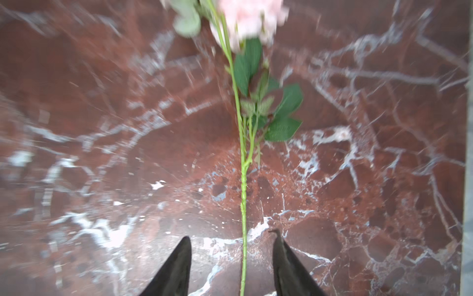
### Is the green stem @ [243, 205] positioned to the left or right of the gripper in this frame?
Right.

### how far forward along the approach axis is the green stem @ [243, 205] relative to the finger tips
9.3 centimetres.

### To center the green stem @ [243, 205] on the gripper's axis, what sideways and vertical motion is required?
Right 1.4 centimetres, then down 6.2 centimetres.

